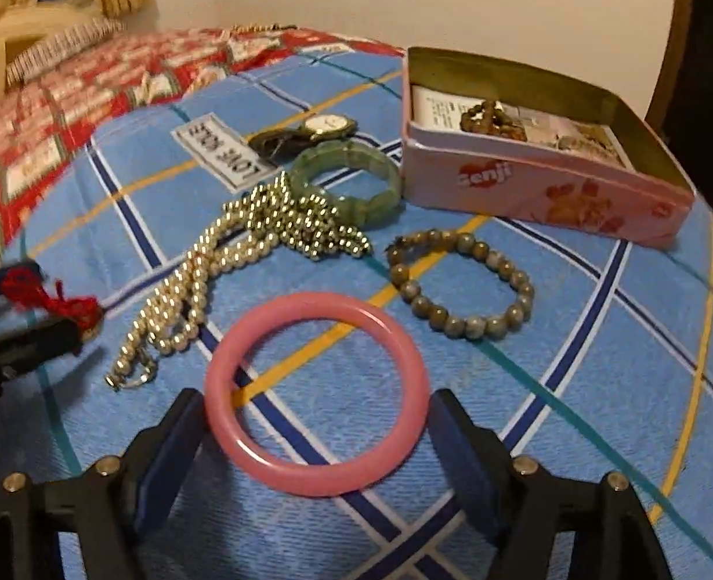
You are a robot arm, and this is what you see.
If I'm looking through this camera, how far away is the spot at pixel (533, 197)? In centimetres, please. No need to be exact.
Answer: The depth is 17 cm.
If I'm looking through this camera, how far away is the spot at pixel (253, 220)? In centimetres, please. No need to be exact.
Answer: The depth is 17 cm.
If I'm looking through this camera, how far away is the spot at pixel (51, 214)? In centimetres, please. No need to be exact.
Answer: The depth is 18 cm.
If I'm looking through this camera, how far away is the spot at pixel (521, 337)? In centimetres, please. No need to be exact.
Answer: The depth is 14 cm.
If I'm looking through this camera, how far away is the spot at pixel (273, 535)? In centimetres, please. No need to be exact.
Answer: The depth is 9 cm.
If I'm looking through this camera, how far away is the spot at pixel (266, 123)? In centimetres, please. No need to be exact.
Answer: The depth is 25 cm.
